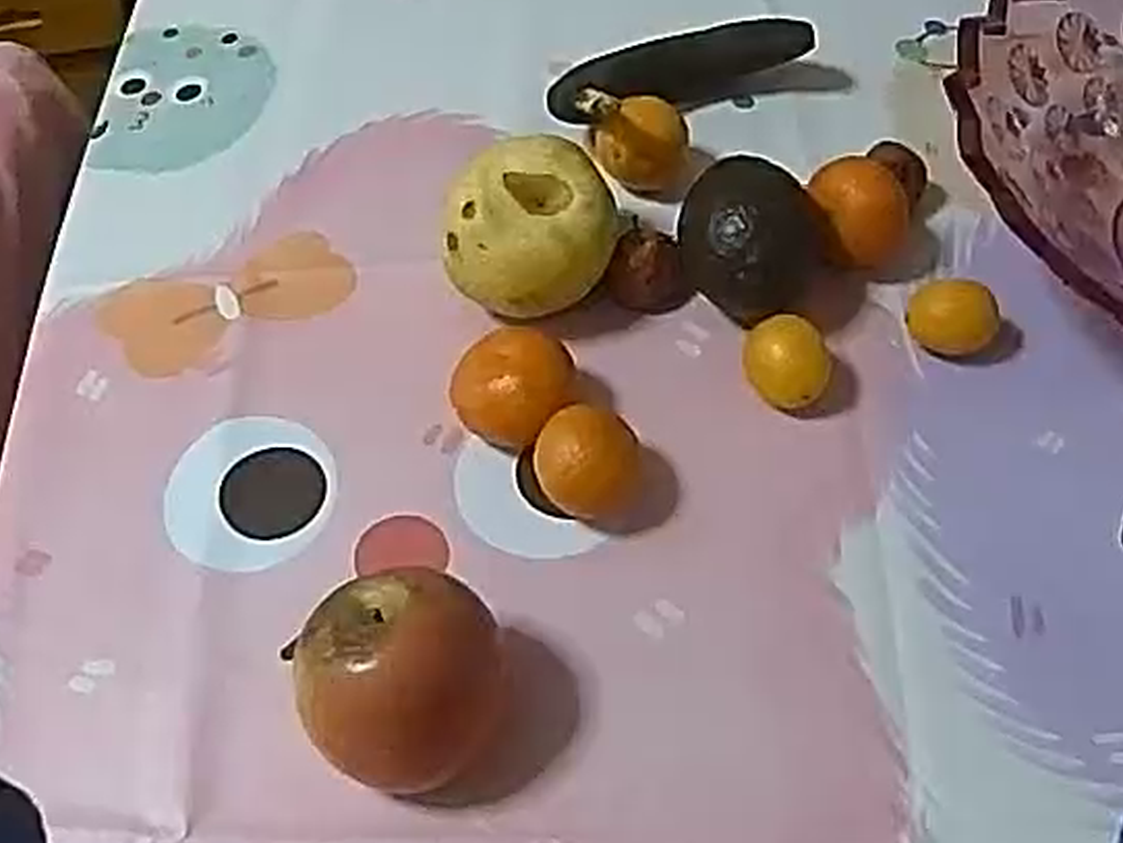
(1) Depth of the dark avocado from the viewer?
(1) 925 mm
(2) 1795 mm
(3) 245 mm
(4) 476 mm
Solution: 4
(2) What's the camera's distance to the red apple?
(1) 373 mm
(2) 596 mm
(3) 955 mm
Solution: 1
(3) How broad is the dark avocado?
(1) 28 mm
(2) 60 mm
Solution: 2
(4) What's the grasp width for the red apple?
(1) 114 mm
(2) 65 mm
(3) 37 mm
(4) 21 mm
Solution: 2
